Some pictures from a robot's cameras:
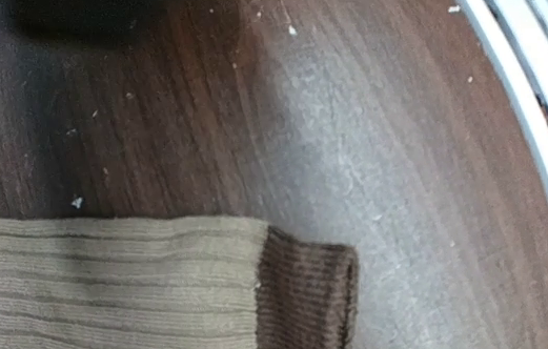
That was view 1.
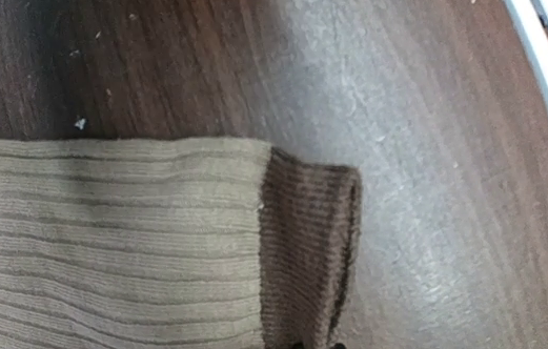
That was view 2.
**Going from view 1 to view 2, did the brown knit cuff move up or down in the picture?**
up

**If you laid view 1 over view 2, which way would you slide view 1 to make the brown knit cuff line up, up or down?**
up

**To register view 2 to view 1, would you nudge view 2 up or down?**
down

